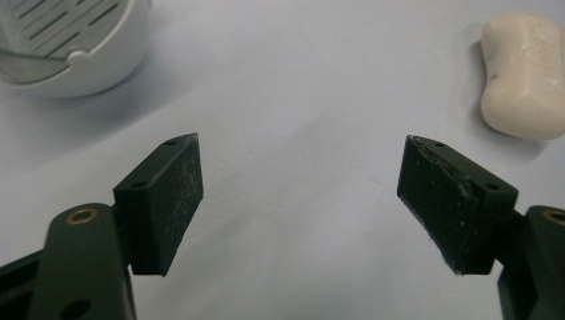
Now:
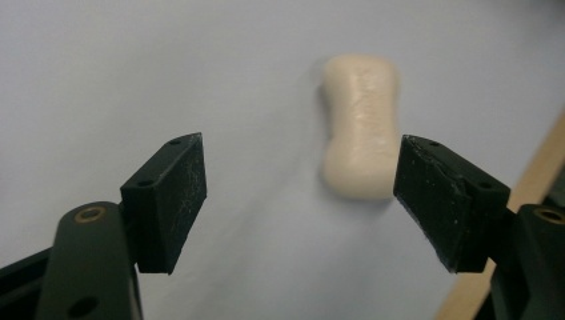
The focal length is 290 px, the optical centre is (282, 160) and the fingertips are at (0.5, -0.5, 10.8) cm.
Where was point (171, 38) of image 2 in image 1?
out of view
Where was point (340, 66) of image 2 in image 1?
[508, 19]
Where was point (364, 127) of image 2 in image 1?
[535, 68]
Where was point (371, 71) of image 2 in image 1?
[542, 25]
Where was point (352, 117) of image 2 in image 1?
[522, 59]
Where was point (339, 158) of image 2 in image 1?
[504, 93]
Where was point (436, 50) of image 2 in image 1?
out of view
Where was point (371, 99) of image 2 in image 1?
[542, 47]
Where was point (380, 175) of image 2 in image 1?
[550, 110]
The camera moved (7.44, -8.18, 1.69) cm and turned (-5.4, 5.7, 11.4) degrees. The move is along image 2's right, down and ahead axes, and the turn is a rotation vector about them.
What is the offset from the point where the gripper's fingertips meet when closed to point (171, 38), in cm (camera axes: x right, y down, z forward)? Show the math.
In image 1: out of view, so can't triangulate
Depth by eye ~ 20.0 cm
Right of the camera = (x - centre x) * depth / focal length = (171 - 282) * 20.0 / 290 = -7.7 cm
Down from the camera = (y - centre y) * depth / focal length = (38 - 160) * 20.0 / 290 = -8.4 cm
From the fingertips = (right, down, depth) - fingertips = (-7.7, -8.4, 20.0) - (0.5, -0.5, 10.8) = (-8.2, -7.9, 9.2) cm
If I closed now, would that point be between the fingertips? no
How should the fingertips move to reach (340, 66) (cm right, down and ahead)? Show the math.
In image 1: (508, 19)
Lens distortion: small
With the camera's turn undone = (508, 19) rotated by (5.4, -5.7, -11.4) degrees = (442, -45)
Disparity in y = -45 - 66 = -111 px
Pixels from centre = -45 - 160 = -205 px
Depth = (focal length * move down - pixels from centre * move ahead) / disparity = (290 * (-8.18) - (-205) * 1.69) / (-111) = (-2372.2 - (-346.45)) / (-111) = -2025.75 / (-111) = 18.2 cm
Right of the camera = (x - centre x) * depth / focal length = (340 - 282) * 18.2 / 290 = 3.6 cm
Down from the camera = (y - centre y) * depth / focal length = (66 - 160) * 18.2 / 290 = -5.9 cm
From the fingertips = (right, down, depth) - fingertips = (3.6, -5.9, 18.2) - (0.5, -0.5, 10.8) = (3.1, -5.4, 7.4) cm
If I closed now, would that point be between the fingertips? no
